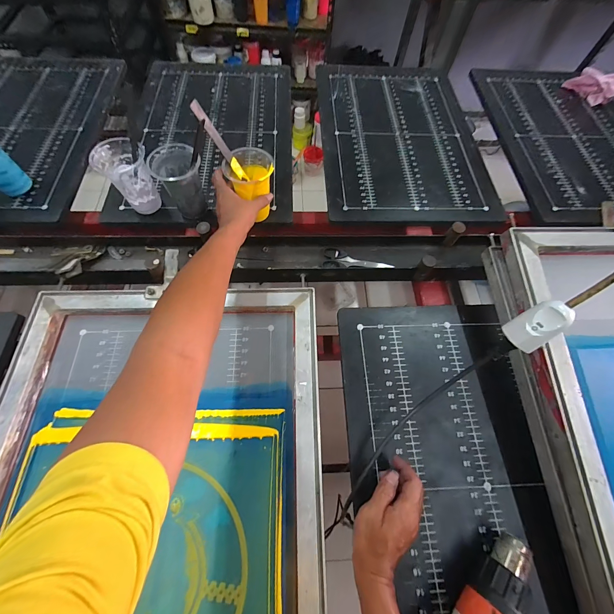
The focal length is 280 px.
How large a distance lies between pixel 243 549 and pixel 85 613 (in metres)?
0.285

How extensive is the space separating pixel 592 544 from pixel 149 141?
3.457 ft

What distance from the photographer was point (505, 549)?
1.158 feet

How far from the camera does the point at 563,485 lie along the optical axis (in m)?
0.363

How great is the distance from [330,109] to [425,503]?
90.6 centimetres

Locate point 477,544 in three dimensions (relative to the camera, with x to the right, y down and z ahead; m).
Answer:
(0.232, 0.324, 0.381)

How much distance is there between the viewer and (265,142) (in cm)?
69.6

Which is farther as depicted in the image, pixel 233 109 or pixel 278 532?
pixel 233 109

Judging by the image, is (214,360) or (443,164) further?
(443,164)

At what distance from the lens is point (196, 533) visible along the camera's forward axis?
14.68 inches

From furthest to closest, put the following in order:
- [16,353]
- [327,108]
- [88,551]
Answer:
[327,108]
[16,353]
[88,551]

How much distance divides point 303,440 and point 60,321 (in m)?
0.455

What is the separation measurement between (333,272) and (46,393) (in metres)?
0.508

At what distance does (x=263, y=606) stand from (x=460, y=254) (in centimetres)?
63.1

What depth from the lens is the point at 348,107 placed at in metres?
0.775

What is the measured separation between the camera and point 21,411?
0.410m

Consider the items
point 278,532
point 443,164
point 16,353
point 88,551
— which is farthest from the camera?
point 443,164

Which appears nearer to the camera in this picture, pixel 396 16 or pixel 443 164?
pixel 443 164

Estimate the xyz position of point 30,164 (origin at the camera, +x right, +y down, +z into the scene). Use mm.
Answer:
(-632, -325, 638)

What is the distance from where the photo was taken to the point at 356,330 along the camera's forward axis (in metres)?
0.498

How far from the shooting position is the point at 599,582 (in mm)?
319

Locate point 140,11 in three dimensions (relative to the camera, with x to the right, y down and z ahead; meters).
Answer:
(-0.966, -1.719, 1.622)

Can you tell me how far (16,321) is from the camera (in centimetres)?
47.8
